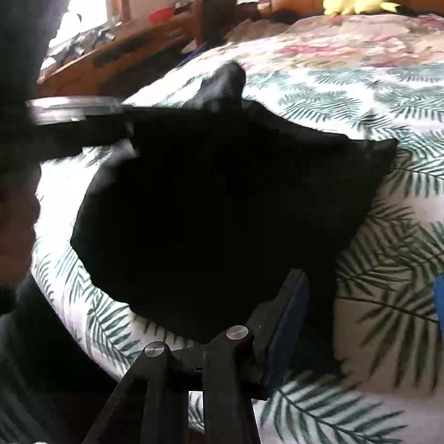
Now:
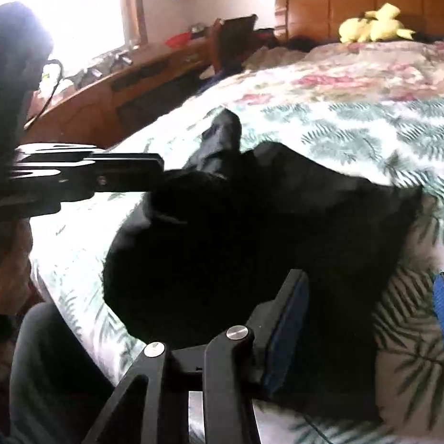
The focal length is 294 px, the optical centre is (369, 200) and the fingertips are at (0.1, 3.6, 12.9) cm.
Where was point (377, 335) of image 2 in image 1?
[342, 283]
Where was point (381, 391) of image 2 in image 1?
[342, 341]
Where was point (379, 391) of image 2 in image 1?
[340, 341]
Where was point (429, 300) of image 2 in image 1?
[399, 249]
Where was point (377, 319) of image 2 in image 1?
[343, 267]
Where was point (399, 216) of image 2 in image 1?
[372, 170]
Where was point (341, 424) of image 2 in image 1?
[300, 377]
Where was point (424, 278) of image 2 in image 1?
[395, 227]
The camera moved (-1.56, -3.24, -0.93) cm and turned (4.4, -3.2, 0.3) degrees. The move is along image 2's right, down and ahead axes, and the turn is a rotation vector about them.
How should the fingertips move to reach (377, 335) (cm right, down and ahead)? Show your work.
In image 1: (342, 283)
Lens distortion: too large to triangulate
Estimated depth ≈ 23.4 cm
Right of the camera ≈ 0.7 cm
Down from the camera ≈ 11.6 cm
From the fingertips = (right, down, depth) - fingertips = (0.7, 11.6, 23.4) - (0.1, 3.6, 12.9) = (0.6, 8.0, 10.5) cm
Between the fingers? no
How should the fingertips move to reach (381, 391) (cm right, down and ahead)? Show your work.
In image 1: (342, 341)
Lens distortion: too large to triangulate
Estimated depth ≈ 18.9 cm
Right of the camera ≈ 0.9 cm
Down from the camera ≈ 14.5 cm
From the fingertips = (right, down, depth) - fingertips = (0.9, 14.5, 18.9) - (0.1, 3.6, 12.9) = (0.8, 10.9, 6.0) cm
Between the fingers? no
